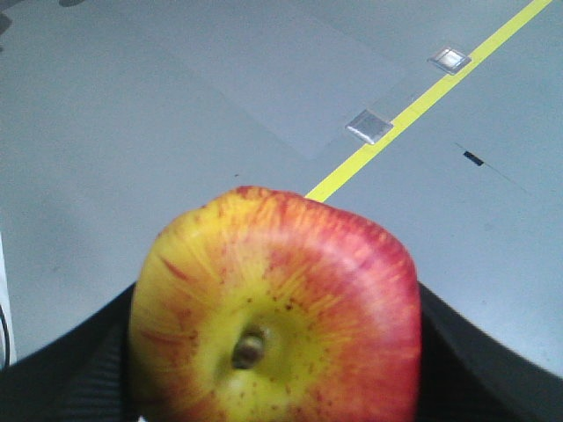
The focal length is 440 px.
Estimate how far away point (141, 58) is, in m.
1.677
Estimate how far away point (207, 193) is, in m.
1.316
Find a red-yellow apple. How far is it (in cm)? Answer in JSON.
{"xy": [273, 316], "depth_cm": 9.1}
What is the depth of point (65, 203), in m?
1.329
